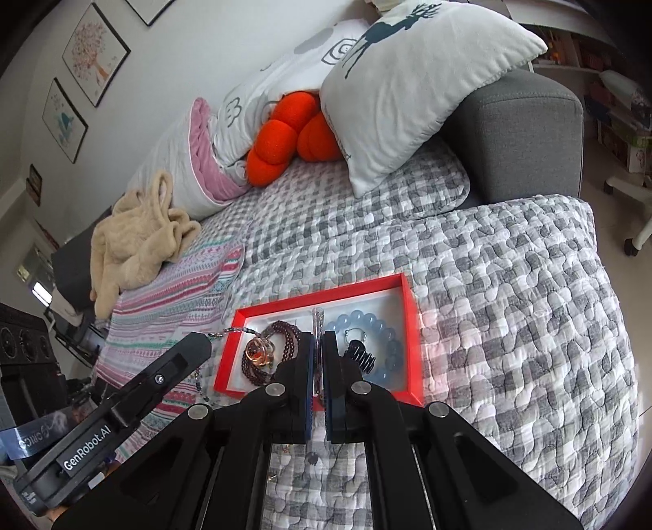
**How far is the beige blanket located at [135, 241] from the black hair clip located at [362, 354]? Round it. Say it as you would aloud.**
One hundred eleven centimetres.

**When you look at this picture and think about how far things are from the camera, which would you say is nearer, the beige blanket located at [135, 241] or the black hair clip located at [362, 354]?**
The black hair clip.

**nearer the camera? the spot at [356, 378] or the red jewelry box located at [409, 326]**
The spot at [356, 378].

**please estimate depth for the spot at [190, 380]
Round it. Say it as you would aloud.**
Thirty-eight centimetres.

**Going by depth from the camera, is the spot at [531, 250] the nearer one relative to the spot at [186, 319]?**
Yep.

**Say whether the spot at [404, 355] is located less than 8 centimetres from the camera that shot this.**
Nope.

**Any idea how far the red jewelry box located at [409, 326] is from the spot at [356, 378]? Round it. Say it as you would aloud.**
Nine centimetres.

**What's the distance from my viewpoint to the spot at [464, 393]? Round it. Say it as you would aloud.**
Fifteen centimetres.

